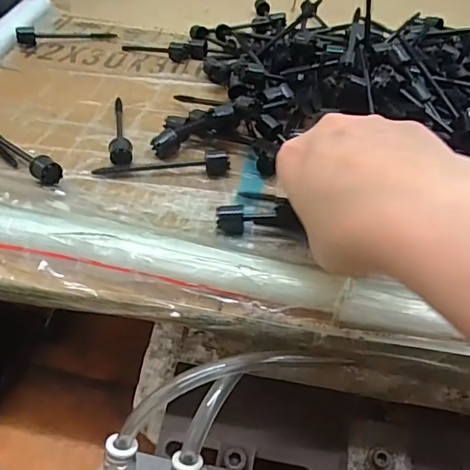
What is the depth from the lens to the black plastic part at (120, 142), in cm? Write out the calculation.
Edge pixels: (119, 97), (119, 166)
Real span parallel to the image plane ≈ 4.8 cm
Apparent span = 166 - 97 = 69 px
Focal length ≈ 500 px
Distance from the camera = focal length · real span / apparent span = 500 · 4.8 / 69 = 34.8 cm
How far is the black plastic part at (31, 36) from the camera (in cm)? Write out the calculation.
Edge pixels: (15, 36), (117, 36)
Real span parallel to the image plane ≈ 9.4 cm
Apparent span = 117 - 15 = 102 px
Distance from the camera = focal length · real span / apparent span = 500 · 9.4 / 102 = 46.1 cm
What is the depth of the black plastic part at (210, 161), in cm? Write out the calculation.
Edge pixels: (94, 169), (229, 169)
Real span parallel to the image plane ≈ 8.8 cm
Apparent span = 229 - 94 = 135 px
Distance from the camera = focal length · real span / apparent span = 500 · 8.8 / 135 = 32.6 cm
